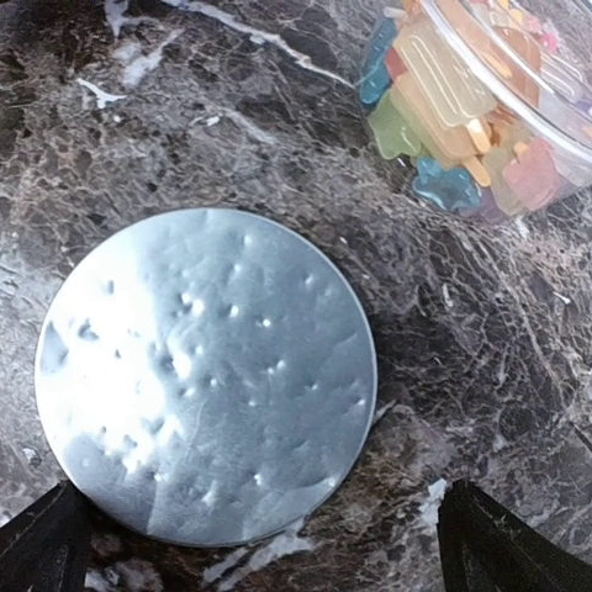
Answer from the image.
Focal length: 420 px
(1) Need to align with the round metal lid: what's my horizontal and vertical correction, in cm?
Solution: left 1.3 cm / up 3.1 cm
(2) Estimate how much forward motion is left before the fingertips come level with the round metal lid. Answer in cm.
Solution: 1.5 cm
